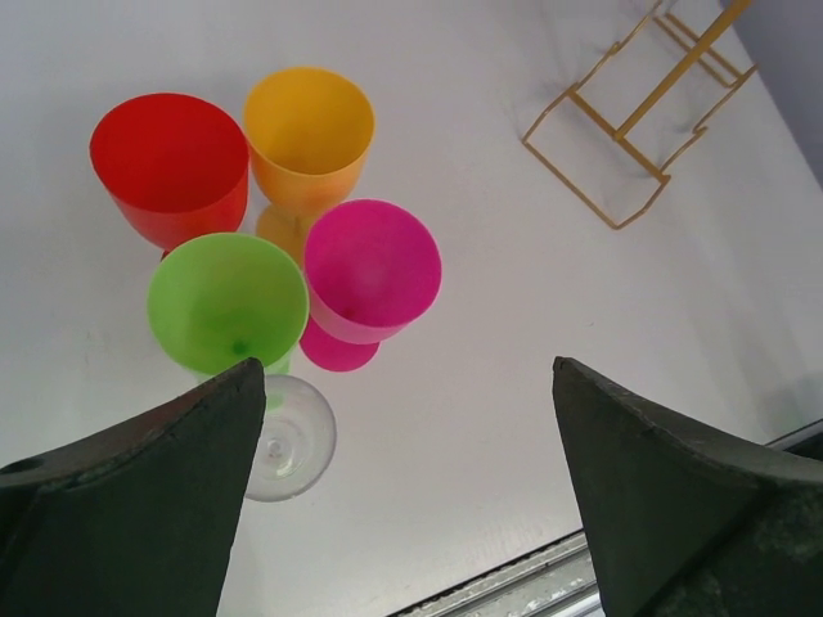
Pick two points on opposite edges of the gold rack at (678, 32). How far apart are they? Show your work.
Physical size ~ 16.7 cm
Opposite edges: (610, 47), (702, 135)
Apparent size = sqrt((702 - 610)**2 + (135 - 47)**2) = 127 px
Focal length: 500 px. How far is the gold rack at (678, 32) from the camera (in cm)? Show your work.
Distance = focal length * physical size / apparent size = 500 * 16.7 / 127 = 65.7 cm
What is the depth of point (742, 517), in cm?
6.4
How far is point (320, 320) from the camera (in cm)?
31.2
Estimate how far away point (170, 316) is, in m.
0.284
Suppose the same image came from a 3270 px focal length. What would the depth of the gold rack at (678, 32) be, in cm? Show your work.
Distance = focal length * physical size / apparent size = 3270 * 16.7 / 127 = 430.0 cm
